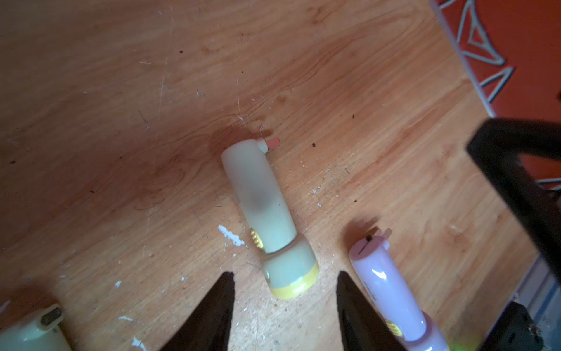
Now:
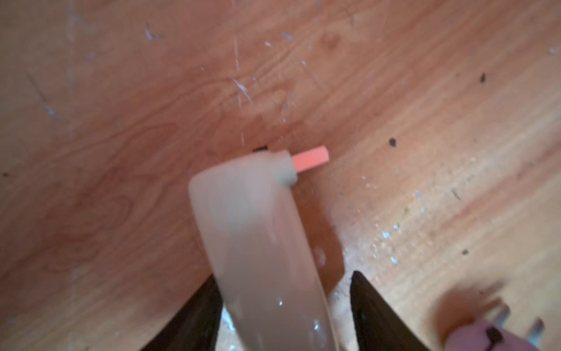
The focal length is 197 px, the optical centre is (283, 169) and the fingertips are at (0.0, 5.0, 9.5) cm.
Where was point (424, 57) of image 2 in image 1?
[325, 106]
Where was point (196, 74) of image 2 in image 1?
[219, 112]
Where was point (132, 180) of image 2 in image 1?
[185, 161]
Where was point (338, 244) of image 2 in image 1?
[290, 196]
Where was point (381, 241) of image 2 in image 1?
[312, 194]
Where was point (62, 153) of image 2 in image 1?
[151, 147]
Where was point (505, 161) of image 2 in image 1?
[368, 155]
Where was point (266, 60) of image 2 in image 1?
[252, 107]
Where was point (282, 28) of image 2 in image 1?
[259, 93]
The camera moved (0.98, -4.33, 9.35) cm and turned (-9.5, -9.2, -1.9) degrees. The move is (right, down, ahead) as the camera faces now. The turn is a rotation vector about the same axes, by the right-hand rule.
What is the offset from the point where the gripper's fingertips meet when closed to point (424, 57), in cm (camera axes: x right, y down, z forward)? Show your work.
Same point in image 1: (325, 106)
Lens distortion: small
Corrected for the turn = (325, 106) rotated by (9.5, 9.2, 1.9) degrees = (367, 65)
Parallax in x = 367 - 424 = -57 px
Pixels from centre = 367 - 283 = 84 px
Depth = (focal length * move right - pixels from centre * move ahead) / parallax = (197 * 0.98 - 84 * 9.35) / (-57) = (193.06 - 785.4) / (-57) = -592.34 / (-57) = 10.4 cm
Right of the camera ≈ 7.4 cm
Down from the camera ≈ -5.6 cm
Offset = (right, down, depth) - fingertips = (7.4, -5.6, 10.4) - (0.0, 5.0, 9.5) = (7.4, -10.6, 0.9) cm
Between the fingers? no
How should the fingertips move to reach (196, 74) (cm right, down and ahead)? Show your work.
Same point in image 1: (219, 112)
Lens distortion: small
Corrected for the turn = (219, 112) rotated by (9.5, 9.2, 1.9) degrees = (252, 76)
Parallax in x = 252 - 196 = 56 px
Pixels from centre = 252 - 283 = -31 px
Depth = (focal length * move right - pixels from centre * move ahead) / parallax = (197 * 0.98 - (-31) * 9.35) / 56 = (193.06 - (-289.85)) / 56 = 482.91 / 56 = 8.6 cm
Right of the camera ≈ -3.9 cm
Down from the camera ≈ -3.9 cm
Offset = (right, down, depth) - fingertips = (-3.9, -3.9, 8.6) - (0.0, 5.0, 9.5) = (-3.9, -8.9, -0.9) cm
Between the fingers? no
